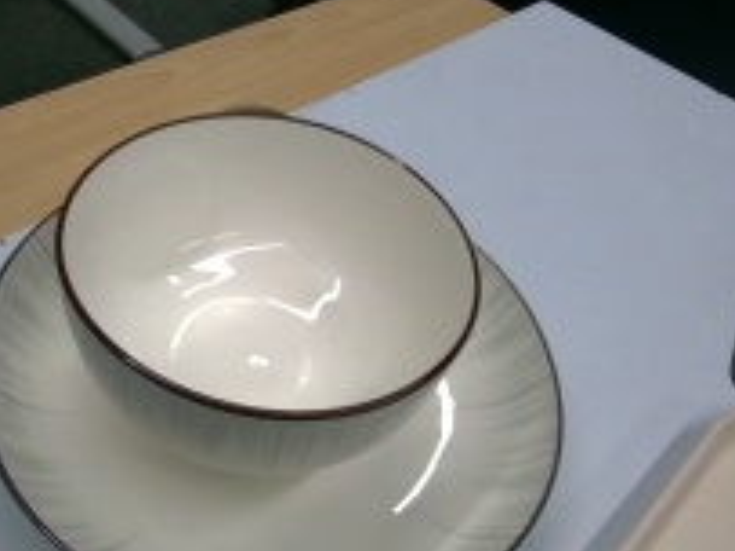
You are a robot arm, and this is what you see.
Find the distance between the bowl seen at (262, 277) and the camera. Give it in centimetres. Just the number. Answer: 28.1
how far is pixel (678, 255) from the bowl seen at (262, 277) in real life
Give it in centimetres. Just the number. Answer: 20.2
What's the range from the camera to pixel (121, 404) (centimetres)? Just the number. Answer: 19.4
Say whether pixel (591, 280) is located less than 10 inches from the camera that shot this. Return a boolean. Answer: false
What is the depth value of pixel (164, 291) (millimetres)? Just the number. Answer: 275
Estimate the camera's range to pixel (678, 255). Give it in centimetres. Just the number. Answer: 37.4
